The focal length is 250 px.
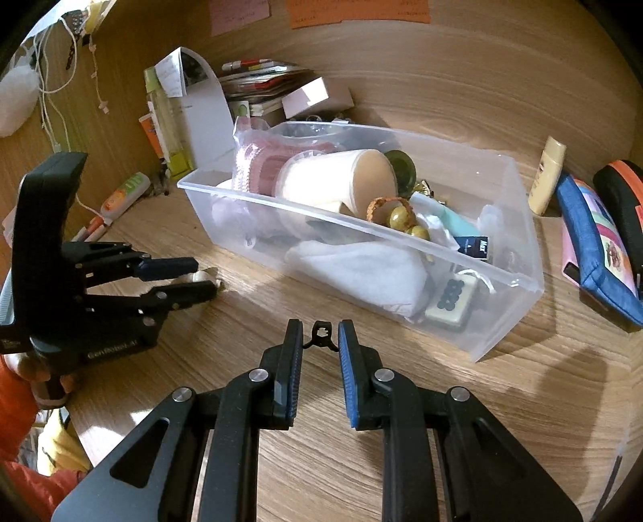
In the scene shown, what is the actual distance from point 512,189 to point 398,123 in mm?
210

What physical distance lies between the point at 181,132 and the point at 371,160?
14.42 inches

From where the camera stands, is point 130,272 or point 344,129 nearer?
point 130,272

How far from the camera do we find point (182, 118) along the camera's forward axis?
1.027 ft

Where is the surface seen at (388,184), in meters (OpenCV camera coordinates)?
(0.045, -0.051, 0.146)

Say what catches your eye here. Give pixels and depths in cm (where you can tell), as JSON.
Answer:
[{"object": "shell", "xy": [203, 277], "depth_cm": 18.9}, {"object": "bin", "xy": [498, 281], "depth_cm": 8.2}, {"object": "small black clip", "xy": [322, 335], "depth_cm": 12.4}, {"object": "white roll", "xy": [334, 181], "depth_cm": 13.2}, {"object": "cream tube", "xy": [547, 177]}, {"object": "blue pencil case", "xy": [595, 249]}]

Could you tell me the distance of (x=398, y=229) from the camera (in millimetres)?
137

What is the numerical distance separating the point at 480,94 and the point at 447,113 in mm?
57

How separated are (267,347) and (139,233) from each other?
257 mm

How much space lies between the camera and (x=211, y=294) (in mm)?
179

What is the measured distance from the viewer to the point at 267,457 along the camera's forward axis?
10.4cm

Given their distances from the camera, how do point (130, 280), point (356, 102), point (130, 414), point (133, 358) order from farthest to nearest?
point (356, 102) > point (130, 280) > point (133, 358) > point (130, 414)

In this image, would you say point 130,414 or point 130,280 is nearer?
point 130,414

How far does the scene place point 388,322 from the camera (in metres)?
0.157

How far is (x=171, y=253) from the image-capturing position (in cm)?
23.2

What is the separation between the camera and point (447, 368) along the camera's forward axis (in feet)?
0.419

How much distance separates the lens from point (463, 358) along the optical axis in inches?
5.10

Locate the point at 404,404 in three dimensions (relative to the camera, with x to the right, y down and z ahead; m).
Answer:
(0.026, 0.041, 0.062)
